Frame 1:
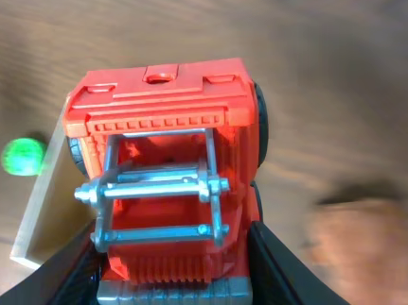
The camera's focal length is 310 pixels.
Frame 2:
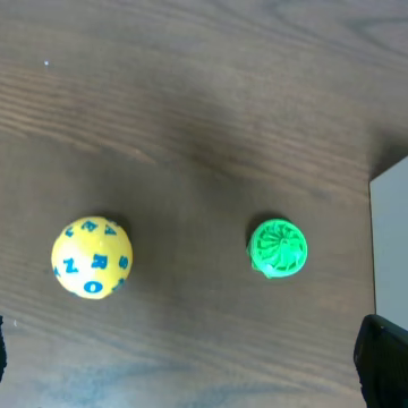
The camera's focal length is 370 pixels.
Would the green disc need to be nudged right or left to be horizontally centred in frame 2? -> left
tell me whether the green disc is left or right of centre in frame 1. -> left
